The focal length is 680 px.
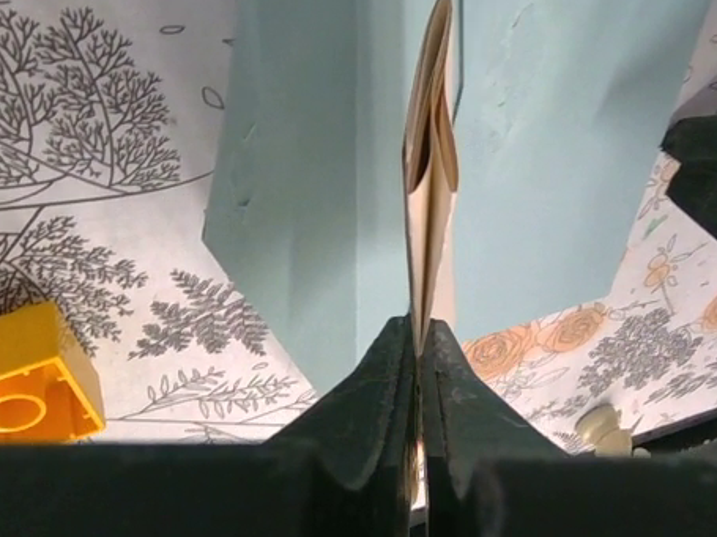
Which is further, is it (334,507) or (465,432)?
(465,432)

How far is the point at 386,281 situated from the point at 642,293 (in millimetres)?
133

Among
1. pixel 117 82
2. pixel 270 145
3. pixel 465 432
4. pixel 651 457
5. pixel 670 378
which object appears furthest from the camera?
pixel 670 378

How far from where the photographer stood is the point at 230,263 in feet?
0.624

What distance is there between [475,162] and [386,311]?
61mm

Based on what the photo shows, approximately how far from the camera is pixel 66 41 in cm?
13.8

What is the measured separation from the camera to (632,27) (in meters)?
0.184

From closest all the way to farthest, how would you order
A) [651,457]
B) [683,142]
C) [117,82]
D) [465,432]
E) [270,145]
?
1. [651,457]
2. [465,432]
3. [117,82]
4. [270,145]
5. [683,142]

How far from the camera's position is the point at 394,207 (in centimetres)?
19.8

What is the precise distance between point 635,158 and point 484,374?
0.108m

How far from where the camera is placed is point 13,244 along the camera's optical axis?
164mm

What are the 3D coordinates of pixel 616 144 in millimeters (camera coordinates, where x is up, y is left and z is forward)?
(41, -85, 213)

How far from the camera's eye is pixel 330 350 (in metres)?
0.230

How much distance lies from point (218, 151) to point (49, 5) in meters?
0.047

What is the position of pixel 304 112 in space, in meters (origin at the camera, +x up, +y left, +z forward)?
(0.038, 0.013, 0.167)

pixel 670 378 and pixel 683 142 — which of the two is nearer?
pixel 683 142

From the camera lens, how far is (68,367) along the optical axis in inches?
6.43

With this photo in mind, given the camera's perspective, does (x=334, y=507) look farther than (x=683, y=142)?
No

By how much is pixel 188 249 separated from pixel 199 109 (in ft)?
0.135

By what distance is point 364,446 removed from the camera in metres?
0.078

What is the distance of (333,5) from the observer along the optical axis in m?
0.151

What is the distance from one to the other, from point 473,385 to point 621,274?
19.2cm

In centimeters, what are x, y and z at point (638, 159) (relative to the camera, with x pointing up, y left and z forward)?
(3.7, -9.7, 22.3)
